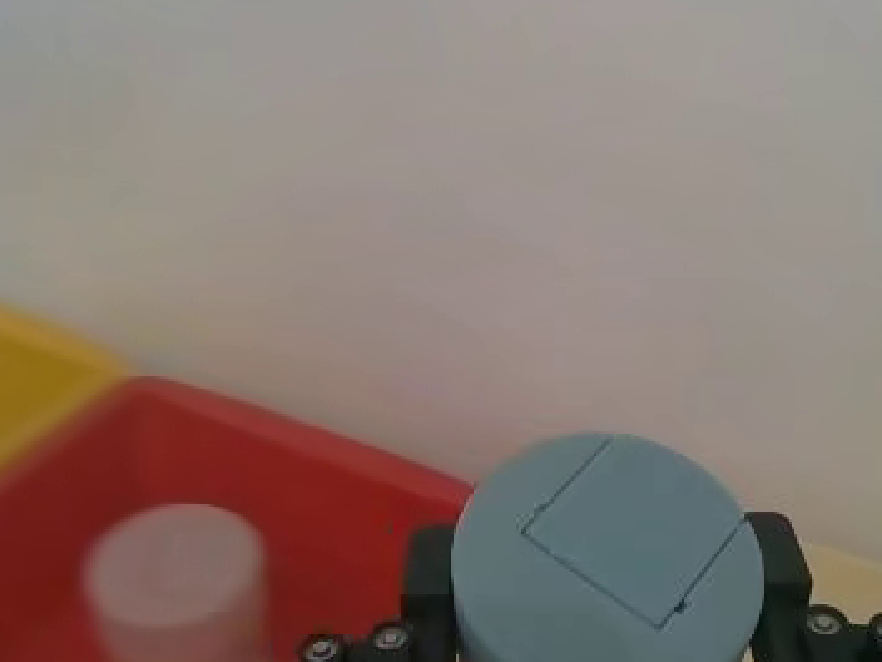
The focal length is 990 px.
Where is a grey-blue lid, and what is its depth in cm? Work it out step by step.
Pixel: (592, 588)
Edges: (454, 596), (762, 596)
Apparent size = 762 - 454 = 308 px
Real size ≈ 4.7 cm
Distance = focal length × real size / apparent size = 990 × 4.7 / 308 = 15.1 cm
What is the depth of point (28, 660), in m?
0.35
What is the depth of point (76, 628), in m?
0.36
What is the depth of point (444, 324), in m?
0.43
